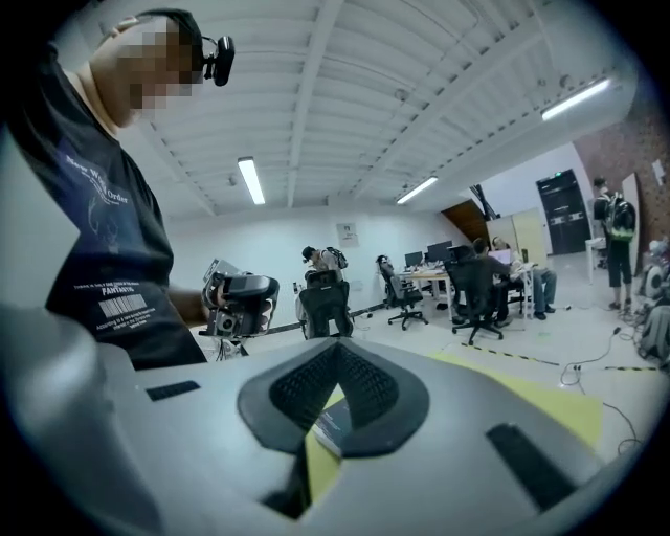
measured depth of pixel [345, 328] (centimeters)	164.5
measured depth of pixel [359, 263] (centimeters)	365.4
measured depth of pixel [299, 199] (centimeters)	355.5
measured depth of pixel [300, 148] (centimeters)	196.3
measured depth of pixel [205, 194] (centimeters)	237.0
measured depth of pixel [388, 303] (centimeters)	255.0
